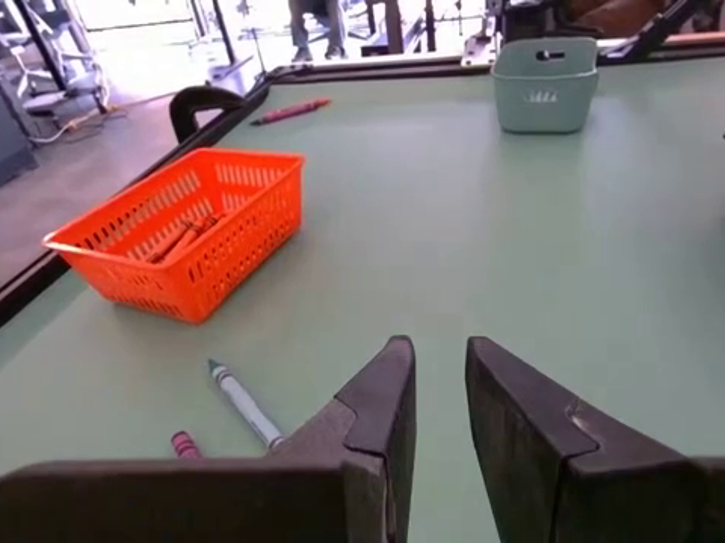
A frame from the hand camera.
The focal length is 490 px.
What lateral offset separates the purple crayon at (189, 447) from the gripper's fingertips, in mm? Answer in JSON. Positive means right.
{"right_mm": -118}
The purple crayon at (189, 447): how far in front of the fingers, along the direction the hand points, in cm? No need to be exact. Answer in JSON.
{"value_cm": 11}
